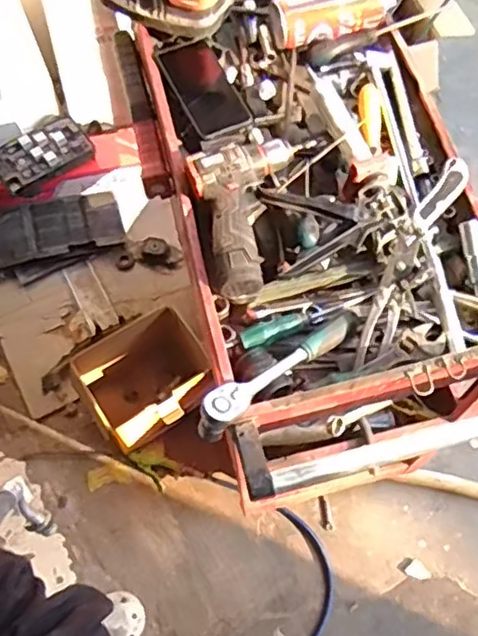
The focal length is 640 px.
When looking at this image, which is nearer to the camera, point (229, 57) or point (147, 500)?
point (229, 57)

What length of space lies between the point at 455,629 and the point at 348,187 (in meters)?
0.991

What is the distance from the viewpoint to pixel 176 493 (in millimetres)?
1443

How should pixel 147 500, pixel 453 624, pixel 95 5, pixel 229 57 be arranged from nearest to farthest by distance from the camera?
pixel 229 57, pixel 453 624, pixel 147 500, pixel 95 5

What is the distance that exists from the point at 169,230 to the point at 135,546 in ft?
2.657

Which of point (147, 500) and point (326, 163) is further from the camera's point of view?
point (147, 500)

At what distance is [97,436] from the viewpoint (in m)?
1.523

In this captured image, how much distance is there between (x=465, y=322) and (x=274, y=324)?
0.792ft

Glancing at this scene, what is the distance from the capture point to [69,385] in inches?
60.40

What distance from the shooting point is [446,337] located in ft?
2.427

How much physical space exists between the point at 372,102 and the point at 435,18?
3.242ft

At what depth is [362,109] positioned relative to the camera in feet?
2.903

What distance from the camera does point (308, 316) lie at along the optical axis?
0.802 m

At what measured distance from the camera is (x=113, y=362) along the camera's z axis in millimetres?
1477

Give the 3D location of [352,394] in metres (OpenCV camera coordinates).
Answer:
(0.128, 0.087, 0.711)

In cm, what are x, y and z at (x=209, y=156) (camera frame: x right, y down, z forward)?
(-3.5, -20.0, 80.4)

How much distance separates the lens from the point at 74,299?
1653mm

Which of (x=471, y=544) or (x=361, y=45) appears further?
(x=471, y=544)

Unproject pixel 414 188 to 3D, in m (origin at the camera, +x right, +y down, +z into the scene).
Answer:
(0.232, -0.170, 0.832)

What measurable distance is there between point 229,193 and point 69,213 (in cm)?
98.9

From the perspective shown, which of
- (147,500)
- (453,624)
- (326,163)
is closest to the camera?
(326,163)

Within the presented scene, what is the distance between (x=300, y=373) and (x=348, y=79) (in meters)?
0.442

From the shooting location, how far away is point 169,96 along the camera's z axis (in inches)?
35.03
